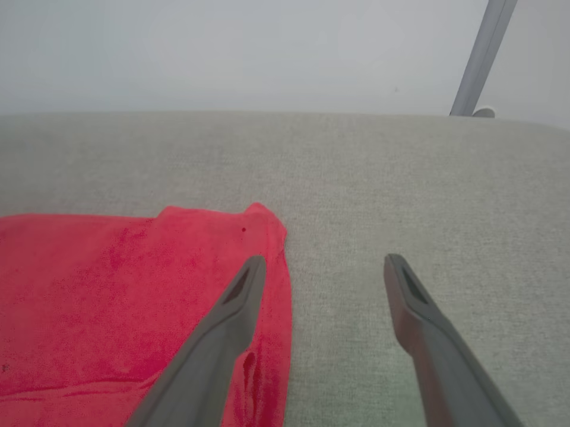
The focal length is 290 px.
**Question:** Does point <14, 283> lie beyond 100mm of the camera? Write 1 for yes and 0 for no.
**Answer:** 1

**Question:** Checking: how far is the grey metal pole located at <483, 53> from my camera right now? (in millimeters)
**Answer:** 440

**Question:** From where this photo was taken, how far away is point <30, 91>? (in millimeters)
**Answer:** 552

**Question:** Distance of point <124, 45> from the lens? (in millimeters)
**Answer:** 477

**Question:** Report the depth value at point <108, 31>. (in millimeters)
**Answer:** 462

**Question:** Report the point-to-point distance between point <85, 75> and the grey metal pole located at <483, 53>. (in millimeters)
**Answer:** 667

